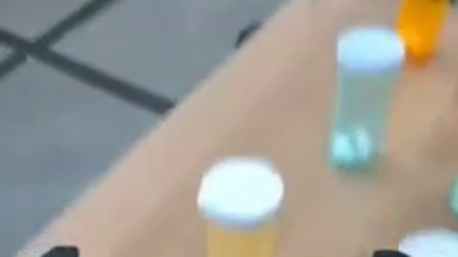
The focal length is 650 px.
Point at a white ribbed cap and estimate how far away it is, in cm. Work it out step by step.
Location: (240, 190)
Edges: (199, 193), (282, 193)
Span in pixels = 282 − 199 = 83 px
Actual span ≈ 2.6 cm
Depth = focal length × actual span / span in pixels = 650 × 2.6 / 83 = 20.4 cm
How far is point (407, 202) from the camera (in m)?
0.28
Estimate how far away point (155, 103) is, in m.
1.88
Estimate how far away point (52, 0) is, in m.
2.31
